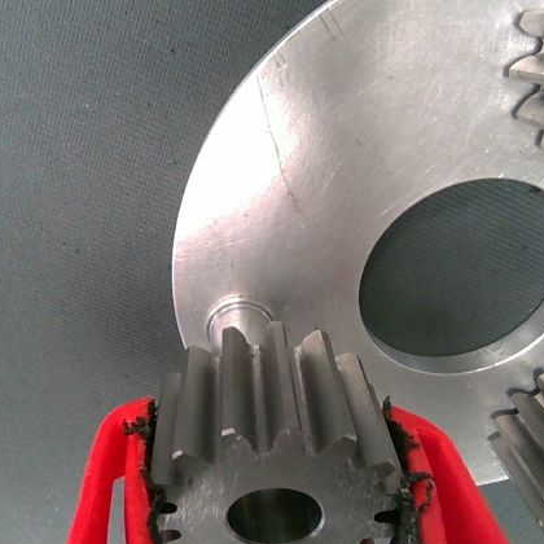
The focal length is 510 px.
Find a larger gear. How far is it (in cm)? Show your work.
Pixel: (276, 468)
Edge pixels: (153, 457), (391, 442)
Apparent size = sqrt((391 - 153)^2 + (457 - 442)^2) = 238 px
Physical size ≈ 3.6 cm
Distance from the camera = focal length * physical size / apparent size = 510 * 3.6 / 238 = 7.7 cm
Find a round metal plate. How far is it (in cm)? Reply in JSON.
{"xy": [380, 105], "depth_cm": 9.9}
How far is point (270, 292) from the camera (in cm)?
11.9
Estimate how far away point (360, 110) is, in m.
0.10
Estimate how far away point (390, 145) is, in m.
0.10
